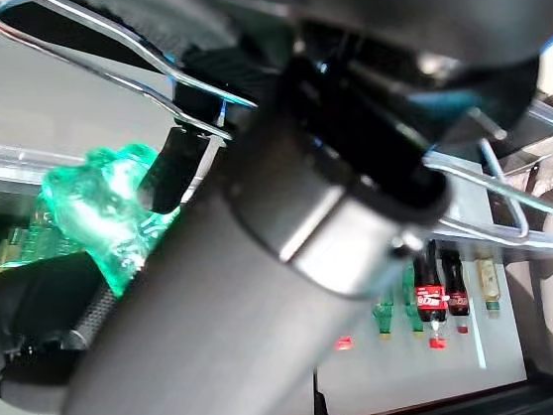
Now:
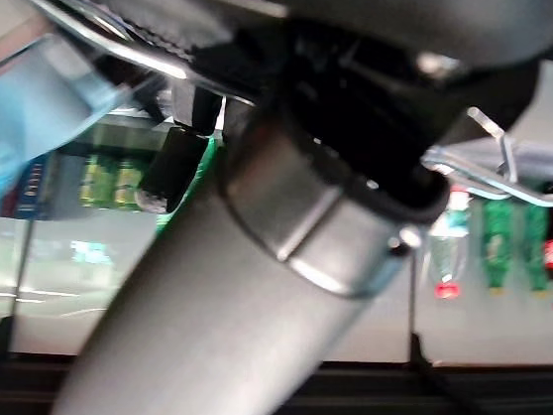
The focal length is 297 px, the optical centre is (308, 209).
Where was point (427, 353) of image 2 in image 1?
[330, 413]
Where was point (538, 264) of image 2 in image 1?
[414, 307]
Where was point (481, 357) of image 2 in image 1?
[379, 406]
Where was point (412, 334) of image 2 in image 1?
[317, 395]
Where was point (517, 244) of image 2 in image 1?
[397, 292]
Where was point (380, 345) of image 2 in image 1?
[284, 413]
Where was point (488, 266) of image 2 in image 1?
[376, 314]
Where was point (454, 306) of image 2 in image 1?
[352, 357]
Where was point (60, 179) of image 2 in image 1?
out of view
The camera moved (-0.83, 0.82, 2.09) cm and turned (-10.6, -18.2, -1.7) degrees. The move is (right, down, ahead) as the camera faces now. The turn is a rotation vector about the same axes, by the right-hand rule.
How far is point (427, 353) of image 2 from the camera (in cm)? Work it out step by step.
In image 1: (330, 413)
Lens distortion: small
Without the rotation = (330, 413) rotated by (10.6, 18.2, 1.7) degrees = (418, 353)
Shift in x = 418 - 427 = -9 px, too small to triangulate
Depth ≈ 69.2 cm
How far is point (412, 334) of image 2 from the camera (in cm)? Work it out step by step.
In image 1: (317, 395)
Lens distortion: small
Without the rotation = (317, 395) rotated by (10.6, 18.2, 1.7) degrees = (406, 335)
Shift in x = 406 - 412 = -6 px, too small to triangulate
Depth ≈ 69.7 cm
